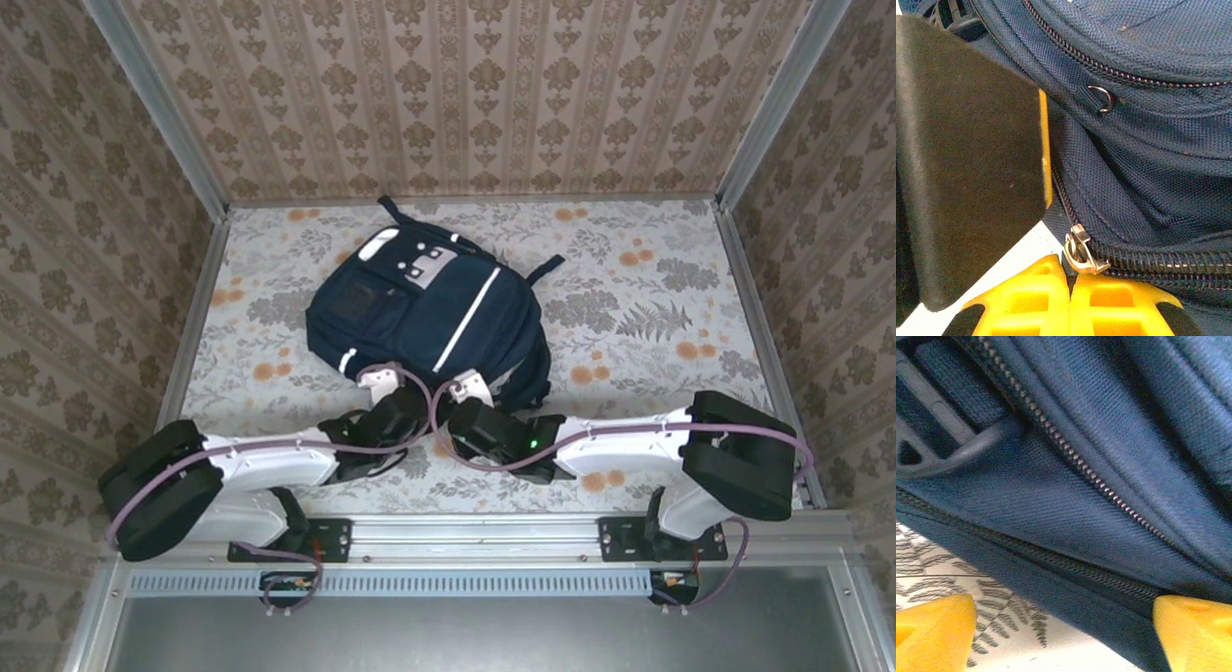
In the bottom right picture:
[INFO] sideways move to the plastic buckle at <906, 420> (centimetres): left by 4.2
